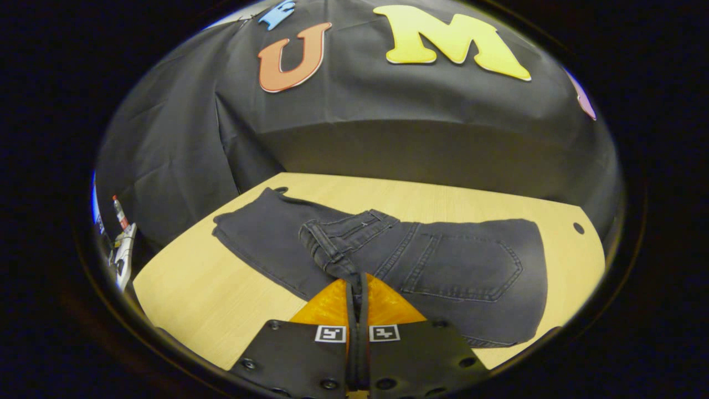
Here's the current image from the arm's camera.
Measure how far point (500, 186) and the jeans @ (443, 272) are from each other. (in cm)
The distance is about 33.5 centimeters.
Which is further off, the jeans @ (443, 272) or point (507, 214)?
Point (507, 214), I'd say.
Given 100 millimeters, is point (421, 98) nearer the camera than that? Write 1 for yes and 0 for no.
0
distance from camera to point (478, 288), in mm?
Roughly 140 millimeters from the viewpoint.
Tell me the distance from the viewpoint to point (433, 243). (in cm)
Point (433, 243) sits about 22.3 centimeters away.
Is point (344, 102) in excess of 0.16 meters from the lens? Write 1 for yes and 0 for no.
1
